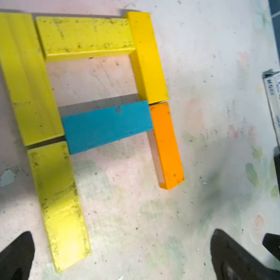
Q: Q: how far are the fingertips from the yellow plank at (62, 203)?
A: 6.3 centimeters
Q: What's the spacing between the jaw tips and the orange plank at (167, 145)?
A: 12.0 centimeters
